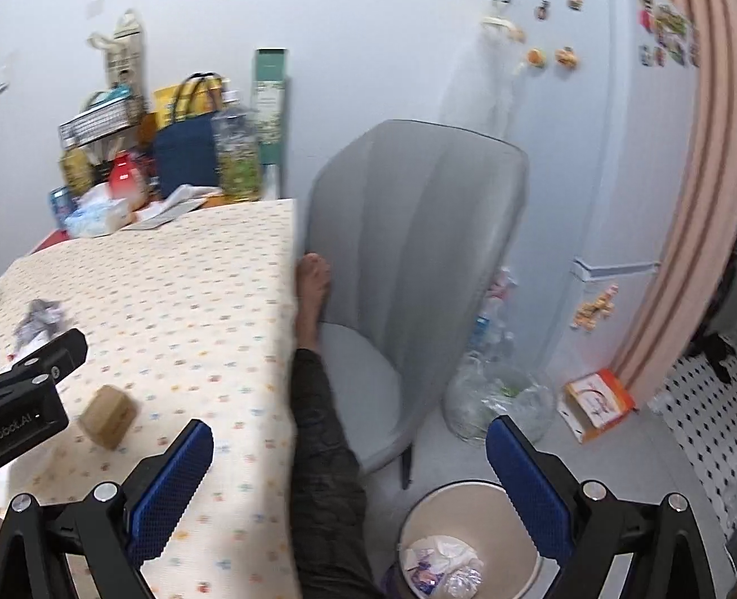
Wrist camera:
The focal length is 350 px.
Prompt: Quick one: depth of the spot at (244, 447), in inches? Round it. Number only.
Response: 9

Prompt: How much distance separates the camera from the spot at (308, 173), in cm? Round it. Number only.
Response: 105

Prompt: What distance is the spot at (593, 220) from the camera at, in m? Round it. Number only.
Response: 0.73

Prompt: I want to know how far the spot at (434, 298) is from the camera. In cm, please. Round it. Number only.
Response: 54

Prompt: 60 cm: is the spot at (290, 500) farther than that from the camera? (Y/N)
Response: N

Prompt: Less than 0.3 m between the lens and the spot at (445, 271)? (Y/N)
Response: N

